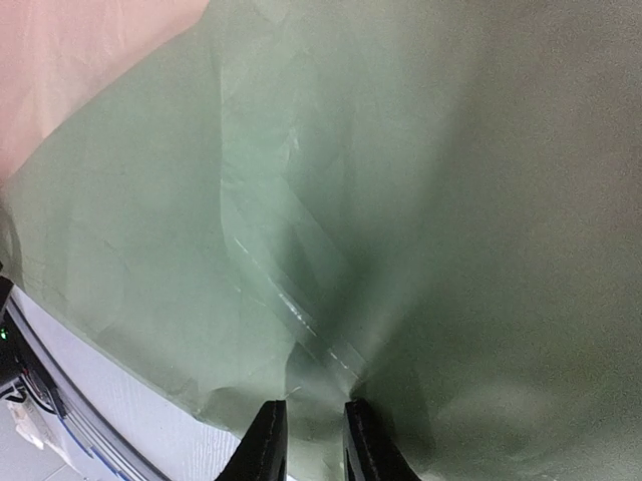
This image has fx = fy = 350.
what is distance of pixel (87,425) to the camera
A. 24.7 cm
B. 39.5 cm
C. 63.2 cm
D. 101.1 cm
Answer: A
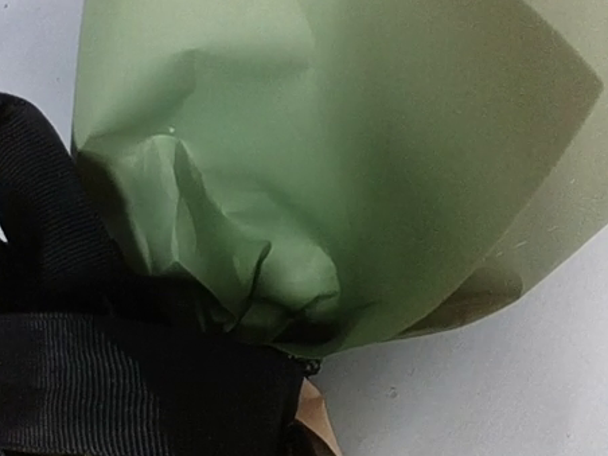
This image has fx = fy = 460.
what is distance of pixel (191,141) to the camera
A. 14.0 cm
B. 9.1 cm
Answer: B
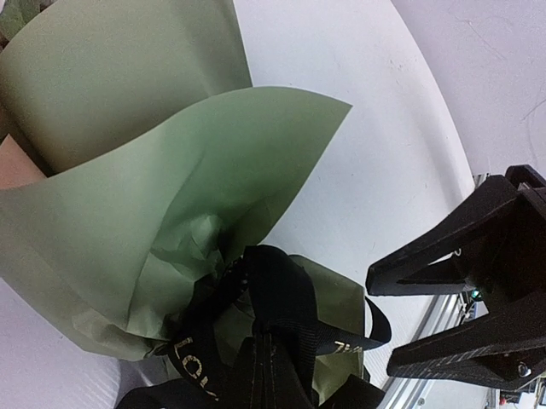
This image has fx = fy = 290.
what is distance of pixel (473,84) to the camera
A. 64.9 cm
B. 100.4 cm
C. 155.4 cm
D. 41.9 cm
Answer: D
